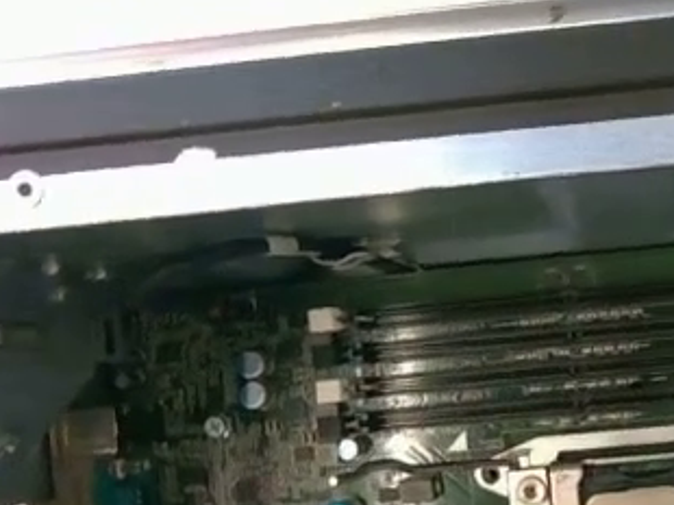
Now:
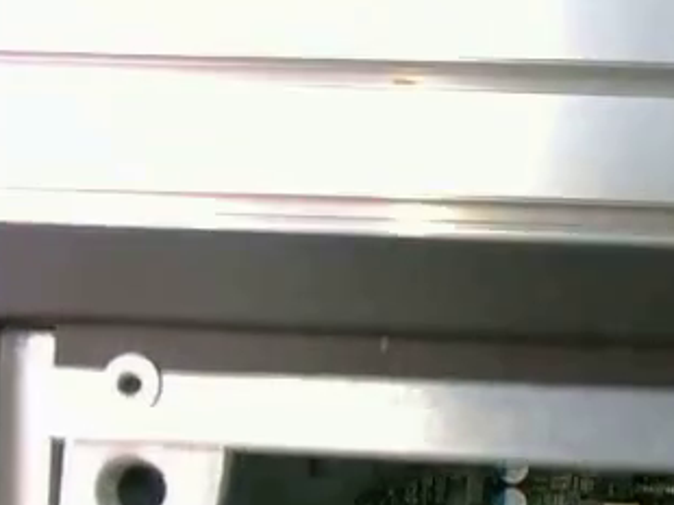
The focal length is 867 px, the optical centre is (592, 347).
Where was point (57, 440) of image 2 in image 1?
out of view
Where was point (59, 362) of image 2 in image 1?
out of view
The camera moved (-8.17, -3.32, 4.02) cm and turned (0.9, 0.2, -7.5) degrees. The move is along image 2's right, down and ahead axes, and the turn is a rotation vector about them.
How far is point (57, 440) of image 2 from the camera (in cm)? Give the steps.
In image 1: out of view, so can't triangulate
Depth ≈ 7.4 cm
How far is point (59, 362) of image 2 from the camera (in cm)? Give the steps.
In image 1: out of view, so can't triangulate
Depth ≈ 7.3 cm
